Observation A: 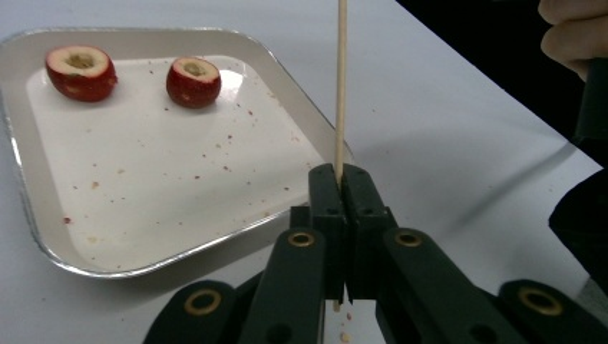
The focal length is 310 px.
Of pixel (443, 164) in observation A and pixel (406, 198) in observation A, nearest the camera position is pixel (406, 198) in observation A.
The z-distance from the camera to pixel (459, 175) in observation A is 0.244 metres.
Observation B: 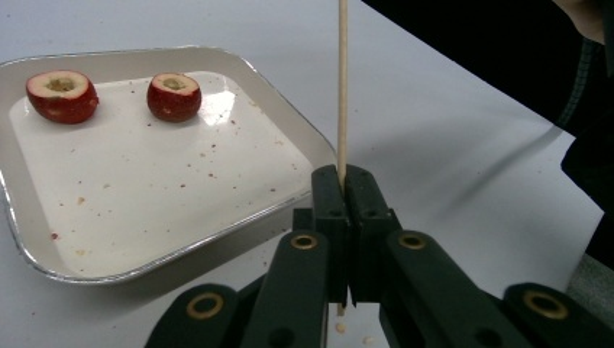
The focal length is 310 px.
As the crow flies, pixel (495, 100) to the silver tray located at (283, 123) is 0.304 metres.
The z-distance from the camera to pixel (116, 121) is 0.179 metres.
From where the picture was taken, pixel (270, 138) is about 0.207 metres away.
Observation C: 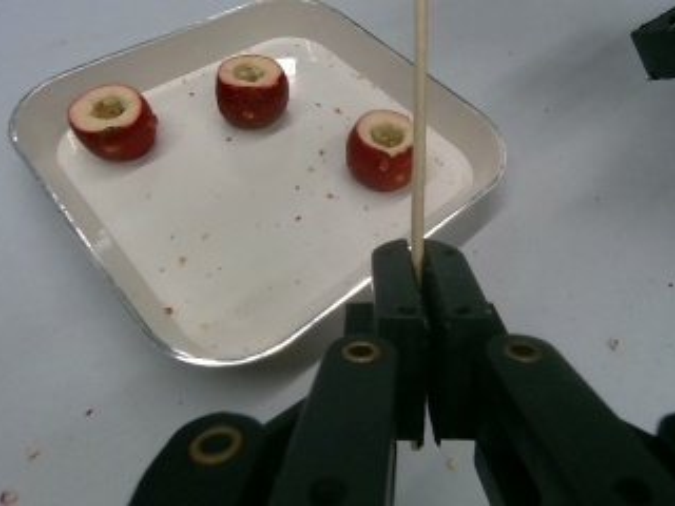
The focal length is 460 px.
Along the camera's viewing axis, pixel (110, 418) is 0.136 metres out.
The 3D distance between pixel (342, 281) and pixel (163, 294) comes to 0.060 metres.
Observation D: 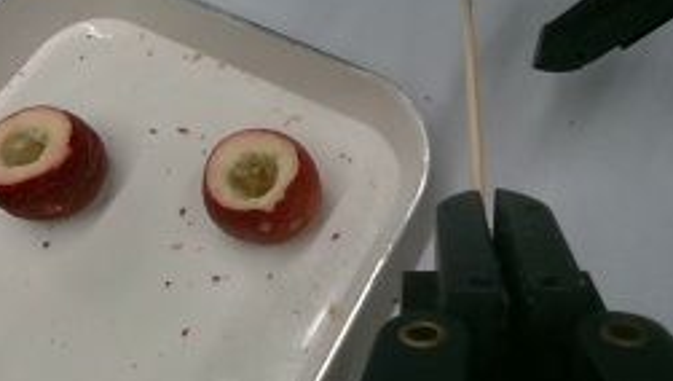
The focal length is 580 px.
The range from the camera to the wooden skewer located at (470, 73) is 0.181 metres.
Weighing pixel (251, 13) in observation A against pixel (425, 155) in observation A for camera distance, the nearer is pixel (425, 155) in observation A.
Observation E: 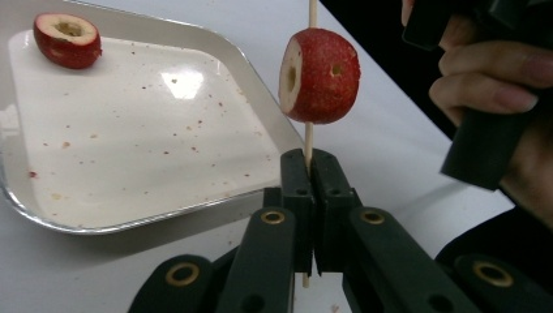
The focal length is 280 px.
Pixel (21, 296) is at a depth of 0.092 metres.
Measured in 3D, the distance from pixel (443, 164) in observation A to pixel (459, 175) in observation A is 0.015 metres.
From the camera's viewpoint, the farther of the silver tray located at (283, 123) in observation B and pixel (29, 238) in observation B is the silver tray located at (283, 123) in observation B.
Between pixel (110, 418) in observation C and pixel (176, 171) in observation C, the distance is 0.093 metres.
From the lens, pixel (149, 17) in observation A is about 0.234 metres away.
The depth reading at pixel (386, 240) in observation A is 0.069 metres.
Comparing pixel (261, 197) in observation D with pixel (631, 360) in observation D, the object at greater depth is pixel (261, 197) in observation D.
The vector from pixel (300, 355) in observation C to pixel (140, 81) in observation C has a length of 0.144 metres.
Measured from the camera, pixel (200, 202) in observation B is 0.158 metres away.
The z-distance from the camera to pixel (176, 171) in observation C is 0.184 metres.
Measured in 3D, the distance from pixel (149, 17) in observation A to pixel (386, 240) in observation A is 0.251 metres.
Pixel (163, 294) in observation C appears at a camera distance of 0.155 metres.
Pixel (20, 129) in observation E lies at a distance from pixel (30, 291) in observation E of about 0.069 metres.
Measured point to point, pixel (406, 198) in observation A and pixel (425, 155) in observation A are 0.057 metres apart.
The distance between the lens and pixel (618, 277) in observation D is 0.151 metres.
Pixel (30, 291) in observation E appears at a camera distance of 0.094 metres.
